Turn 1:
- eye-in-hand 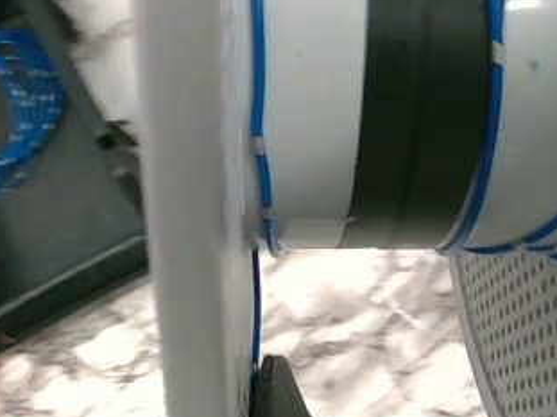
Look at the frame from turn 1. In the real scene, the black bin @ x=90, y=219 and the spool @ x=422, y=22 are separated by 33.1 centimetres, point to point.
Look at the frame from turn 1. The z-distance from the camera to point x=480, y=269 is 16.9 centimetres.
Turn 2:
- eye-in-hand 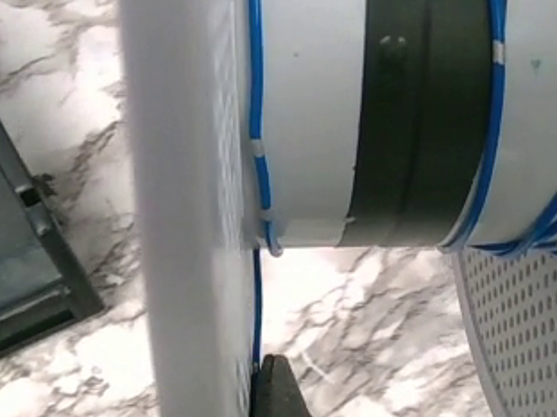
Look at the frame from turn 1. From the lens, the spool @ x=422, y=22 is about 8.7 centimetres away.
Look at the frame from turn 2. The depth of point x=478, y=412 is 40.1 centimetres.
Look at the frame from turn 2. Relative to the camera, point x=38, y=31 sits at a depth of 39.0 centimetres.
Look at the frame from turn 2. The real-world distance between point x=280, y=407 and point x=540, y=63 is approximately 6.1 centimetres.
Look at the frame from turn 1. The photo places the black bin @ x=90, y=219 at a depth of 39.4 centimetres.
